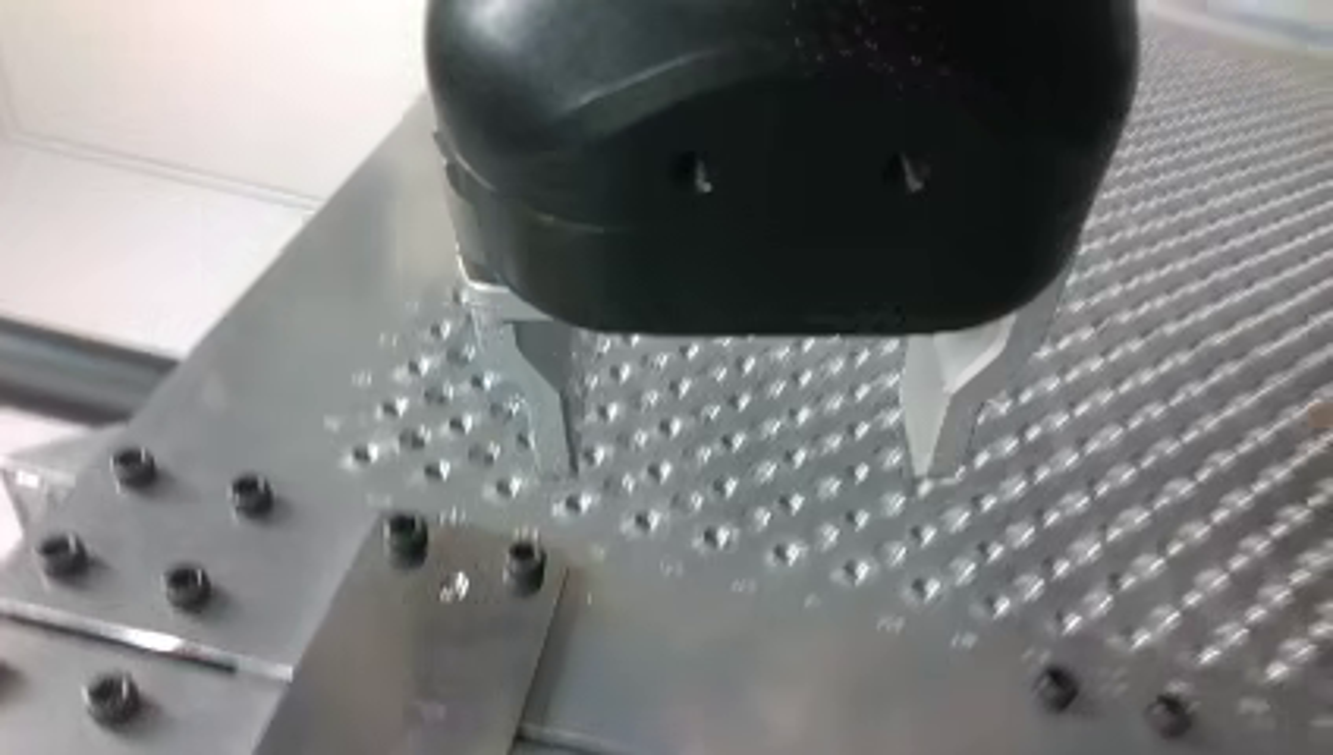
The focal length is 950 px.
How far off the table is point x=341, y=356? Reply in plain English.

Measured up from the table, point x=341, y=356 is at 0 centimeters.

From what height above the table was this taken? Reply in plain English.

The lens's height over the table is 20 centimeters.

